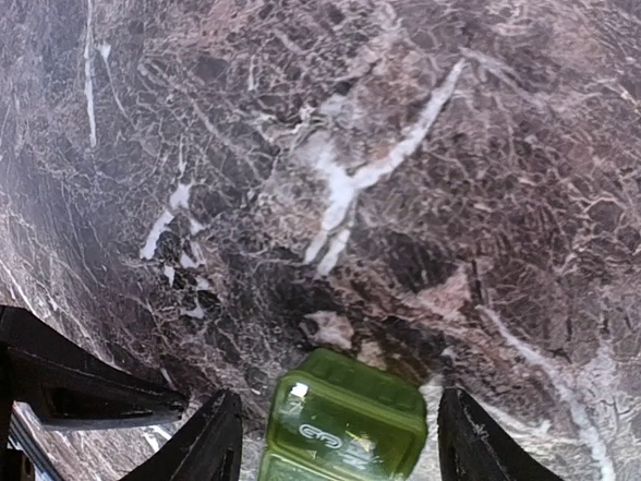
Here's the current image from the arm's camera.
Fingertips to the green pill organizer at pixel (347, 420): how far? Tell me briefly. -> Looks like 12 mm.
